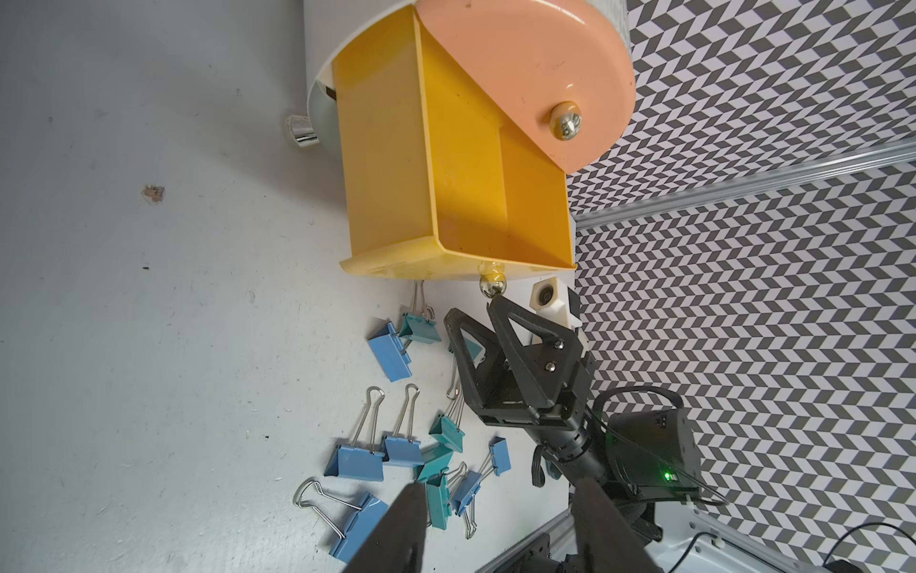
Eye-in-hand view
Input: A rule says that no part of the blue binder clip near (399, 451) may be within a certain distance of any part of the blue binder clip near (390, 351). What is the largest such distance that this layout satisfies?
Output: roughly 3.0 centimeters
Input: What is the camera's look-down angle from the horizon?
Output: roughly 37 deg
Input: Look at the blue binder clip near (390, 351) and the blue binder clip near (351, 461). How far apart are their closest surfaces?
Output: roughly 2.4 centimeters
